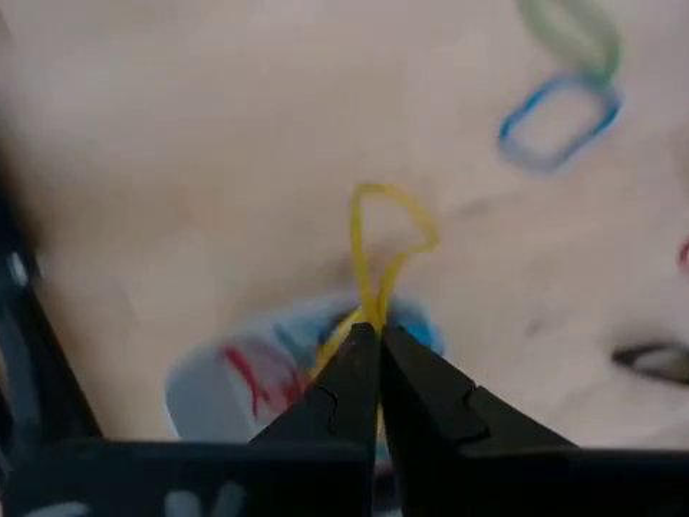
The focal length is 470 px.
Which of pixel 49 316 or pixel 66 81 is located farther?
pixel 49 316

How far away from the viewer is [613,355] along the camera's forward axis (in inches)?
12.22

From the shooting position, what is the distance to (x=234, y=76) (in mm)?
275

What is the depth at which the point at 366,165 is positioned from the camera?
28.6 centimetres

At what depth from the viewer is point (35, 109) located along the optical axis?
0.28m

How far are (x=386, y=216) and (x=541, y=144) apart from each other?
10.2 centimetres

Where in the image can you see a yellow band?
[383,247]

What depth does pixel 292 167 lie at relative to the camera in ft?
0.94

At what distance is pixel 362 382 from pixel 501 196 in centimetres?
24.4

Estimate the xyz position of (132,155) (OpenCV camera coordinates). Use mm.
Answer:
(-131, -64, 281)

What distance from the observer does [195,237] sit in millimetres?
290

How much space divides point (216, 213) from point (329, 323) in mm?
101

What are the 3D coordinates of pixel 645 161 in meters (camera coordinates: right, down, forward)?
(0.182, -0.059, 0.290)

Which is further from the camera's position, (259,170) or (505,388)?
(505,388)

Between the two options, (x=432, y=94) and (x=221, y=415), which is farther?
(x=221, y=415)

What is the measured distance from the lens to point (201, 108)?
0.28m

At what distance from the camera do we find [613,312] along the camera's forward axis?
0.31 meters

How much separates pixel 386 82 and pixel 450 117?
1.70 inches
